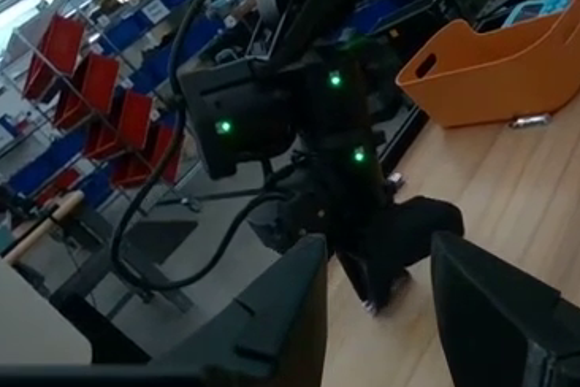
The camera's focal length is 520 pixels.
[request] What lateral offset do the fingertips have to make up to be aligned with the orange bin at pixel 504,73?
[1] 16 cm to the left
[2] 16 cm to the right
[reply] 2
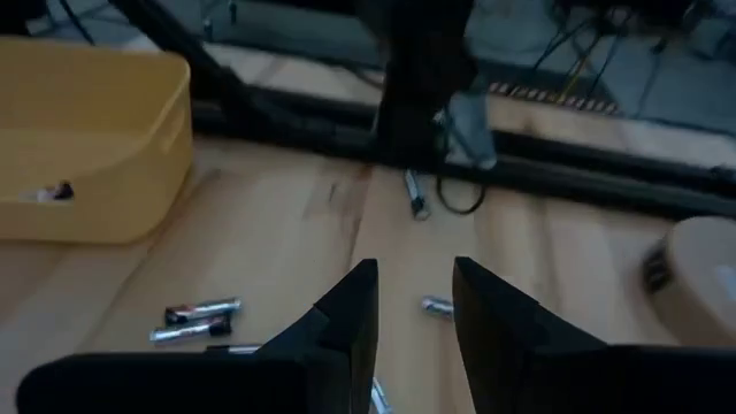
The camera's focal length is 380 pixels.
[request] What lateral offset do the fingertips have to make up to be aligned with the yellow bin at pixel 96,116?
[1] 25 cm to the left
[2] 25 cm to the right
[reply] 1
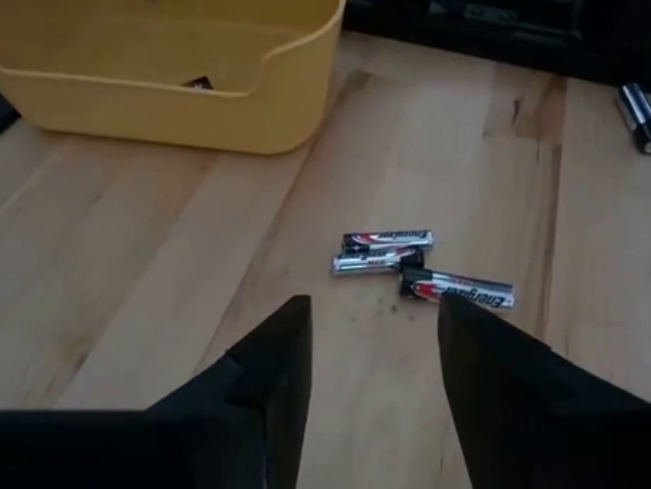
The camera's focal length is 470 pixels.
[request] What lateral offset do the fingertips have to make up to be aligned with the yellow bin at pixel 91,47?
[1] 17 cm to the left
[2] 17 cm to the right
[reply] 1
